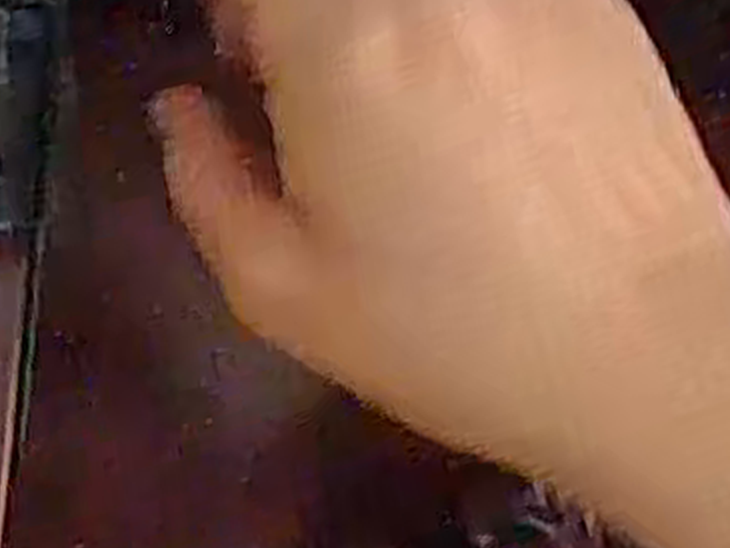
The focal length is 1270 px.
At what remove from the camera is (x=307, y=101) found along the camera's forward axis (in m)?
0.208

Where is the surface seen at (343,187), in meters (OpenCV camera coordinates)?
(-0.004, -0.014, 0.209)

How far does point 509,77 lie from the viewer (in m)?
0.208

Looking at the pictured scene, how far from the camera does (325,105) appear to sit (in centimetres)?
20.6

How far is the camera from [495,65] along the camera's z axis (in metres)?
0.207

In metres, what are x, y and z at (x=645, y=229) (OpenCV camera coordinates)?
(0.044, -0.007, 0.212)

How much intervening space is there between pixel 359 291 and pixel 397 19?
0.147 feet

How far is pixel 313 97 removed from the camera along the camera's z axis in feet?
0.680

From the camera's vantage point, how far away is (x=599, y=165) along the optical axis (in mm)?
213

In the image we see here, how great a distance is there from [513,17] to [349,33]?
28mm

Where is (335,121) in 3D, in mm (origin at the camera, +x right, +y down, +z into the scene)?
(-5, -25, 206)

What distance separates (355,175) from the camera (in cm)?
20.8

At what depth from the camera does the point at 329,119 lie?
20.7 cm

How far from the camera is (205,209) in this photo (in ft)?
0.765
